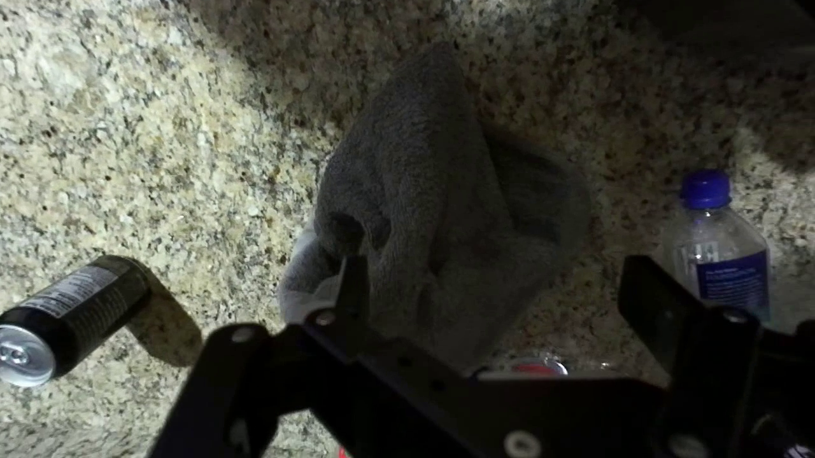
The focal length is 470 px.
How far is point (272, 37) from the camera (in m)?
0.370
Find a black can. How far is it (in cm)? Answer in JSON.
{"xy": [70, 317], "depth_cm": 36.1}
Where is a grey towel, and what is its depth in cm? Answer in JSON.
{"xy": [433, 191], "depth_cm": 29.5}
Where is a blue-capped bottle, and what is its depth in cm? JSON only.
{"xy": [726, 254], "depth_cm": 34.1}
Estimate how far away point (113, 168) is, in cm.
41.8
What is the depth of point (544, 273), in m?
0.346
